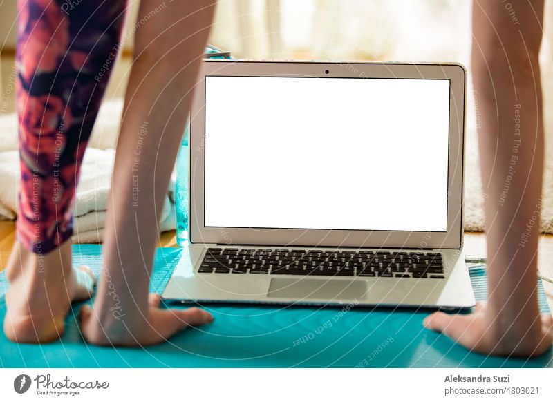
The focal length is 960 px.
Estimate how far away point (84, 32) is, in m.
0.950
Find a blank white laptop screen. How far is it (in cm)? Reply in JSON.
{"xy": [326, 153], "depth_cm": 112.0}
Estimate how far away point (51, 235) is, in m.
1.007
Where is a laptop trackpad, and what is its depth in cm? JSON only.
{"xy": [316, 289], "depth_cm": 104.5}
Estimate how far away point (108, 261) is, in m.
1.002
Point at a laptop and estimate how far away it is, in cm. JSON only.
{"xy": [325, 184], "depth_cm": 112.7}
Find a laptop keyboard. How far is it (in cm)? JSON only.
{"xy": [322, 264], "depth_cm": 109.5}
